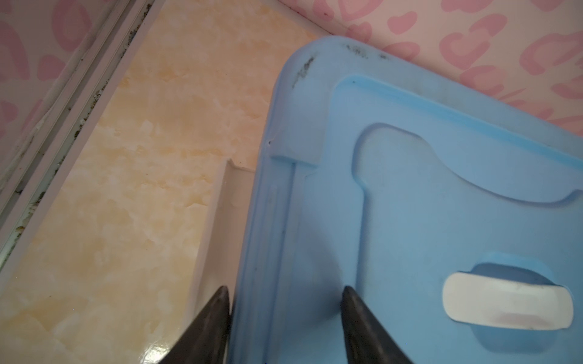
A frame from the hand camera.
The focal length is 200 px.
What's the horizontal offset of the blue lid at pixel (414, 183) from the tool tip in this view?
Right by 2.8 inches
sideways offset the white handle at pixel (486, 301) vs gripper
Right by 4.5 inches
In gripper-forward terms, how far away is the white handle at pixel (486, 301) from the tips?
Approx. 0.4 inches
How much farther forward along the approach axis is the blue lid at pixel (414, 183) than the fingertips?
Approx. 1.4 inches
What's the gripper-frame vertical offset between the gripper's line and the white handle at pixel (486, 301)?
Down by 0.8 inches
